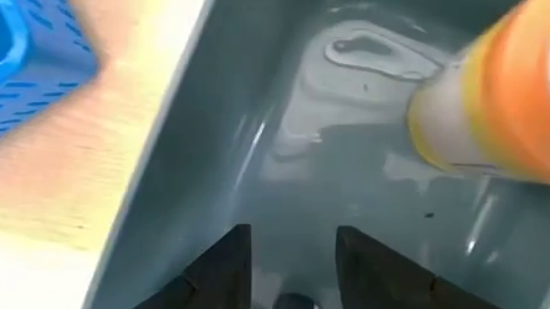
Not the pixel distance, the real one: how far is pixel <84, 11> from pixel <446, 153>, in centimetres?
The distance is about 14.4 cm.
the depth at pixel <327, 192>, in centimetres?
Estimated at 14.1 cm.
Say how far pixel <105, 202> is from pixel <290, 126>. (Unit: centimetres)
Looks like 8.2 cm.
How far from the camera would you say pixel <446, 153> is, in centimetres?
Pixel <446, 153> sits about 10.6 cm away.
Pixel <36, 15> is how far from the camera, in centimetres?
Maybe 11.1 cm.
